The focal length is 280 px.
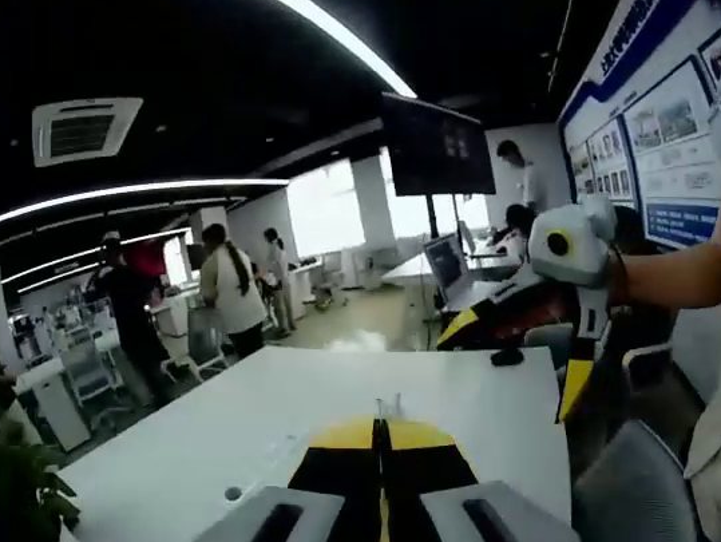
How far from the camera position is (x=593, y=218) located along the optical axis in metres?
0.18

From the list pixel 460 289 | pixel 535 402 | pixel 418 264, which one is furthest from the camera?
pixel 418 264

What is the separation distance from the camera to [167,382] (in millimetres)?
2087

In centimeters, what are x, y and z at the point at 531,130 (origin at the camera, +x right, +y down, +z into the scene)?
(271.4, -233.0, 356.1)

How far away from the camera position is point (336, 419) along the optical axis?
0.63 meters

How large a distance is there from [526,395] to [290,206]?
602.7 centimetres

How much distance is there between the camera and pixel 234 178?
4385 millimetres

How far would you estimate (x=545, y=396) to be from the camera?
0.50 metres

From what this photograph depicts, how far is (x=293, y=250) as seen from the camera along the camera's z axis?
19.758ft

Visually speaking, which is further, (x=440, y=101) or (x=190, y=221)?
(x=190, y=221)

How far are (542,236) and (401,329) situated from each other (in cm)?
315.5

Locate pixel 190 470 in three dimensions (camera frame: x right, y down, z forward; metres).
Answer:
(-0.418, 0.463, 0.457)

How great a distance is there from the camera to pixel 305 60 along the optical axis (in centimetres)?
218.4

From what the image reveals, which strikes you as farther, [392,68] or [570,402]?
[392,68]

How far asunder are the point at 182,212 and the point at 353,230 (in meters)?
4.33

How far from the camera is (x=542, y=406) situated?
0.47m

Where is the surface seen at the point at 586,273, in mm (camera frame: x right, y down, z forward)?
(191, 0, 184)

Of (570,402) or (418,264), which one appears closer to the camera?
(570,402)

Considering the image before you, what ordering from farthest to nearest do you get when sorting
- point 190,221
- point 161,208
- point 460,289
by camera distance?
point 190,221 > point 161,208 > point 460,289

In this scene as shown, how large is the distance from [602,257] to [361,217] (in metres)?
5.27

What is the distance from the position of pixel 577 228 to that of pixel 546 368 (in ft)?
1.98

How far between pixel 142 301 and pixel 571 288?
2.91 metres

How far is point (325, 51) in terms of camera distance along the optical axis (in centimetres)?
209.6
